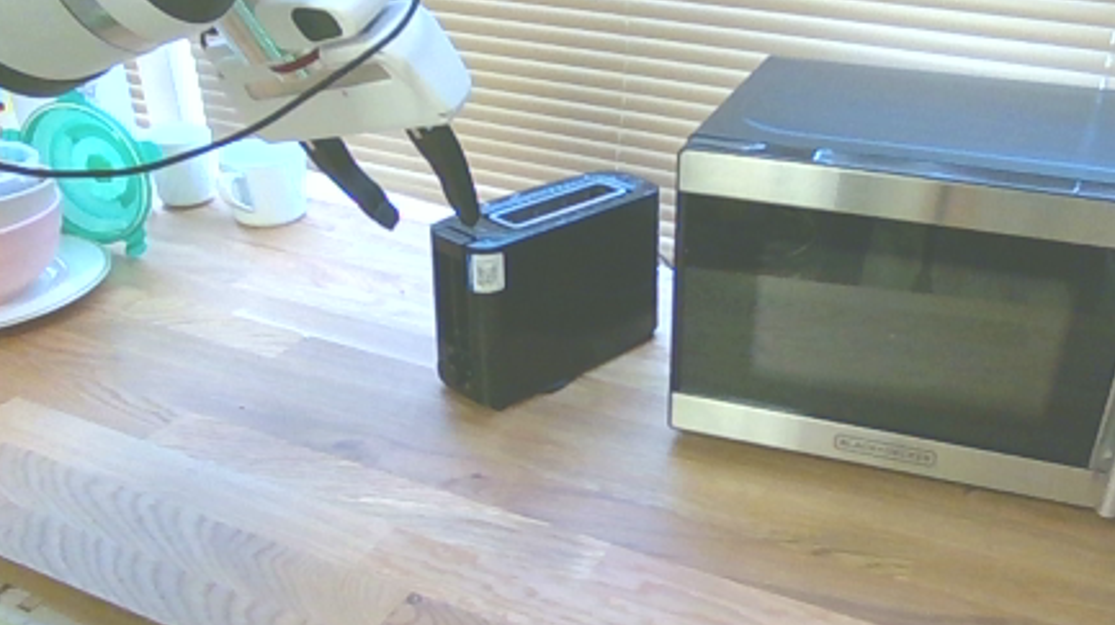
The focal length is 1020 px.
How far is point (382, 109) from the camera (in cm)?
67.9
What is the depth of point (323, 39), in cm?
62.5
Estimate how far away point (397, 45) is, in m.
0.62
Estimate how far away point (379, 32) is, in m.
0.62
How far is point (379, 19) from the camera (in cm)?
62.2
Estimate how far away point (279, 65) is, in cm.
66.4
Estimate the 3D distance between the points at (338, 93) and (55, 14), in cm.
18.7
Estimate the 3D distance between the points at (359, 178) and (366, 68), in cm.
13.1
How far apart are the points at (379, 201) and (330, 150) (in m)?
0.06
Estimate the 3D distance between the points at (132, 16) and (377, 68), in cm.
15.8
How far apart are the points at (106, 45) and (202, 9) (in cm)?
6.0
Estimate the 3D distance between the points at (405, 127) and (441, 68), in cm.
6.6
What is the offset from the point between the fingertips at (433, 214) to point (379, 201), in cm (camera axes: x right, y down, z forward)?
-4.3, -1.1, 0.6
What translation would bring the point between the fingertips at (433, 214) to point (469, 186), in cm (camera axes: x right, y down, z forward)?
3.4, -1.4, -4.2
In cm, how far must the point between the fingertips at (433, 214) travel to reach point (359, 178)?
6.1
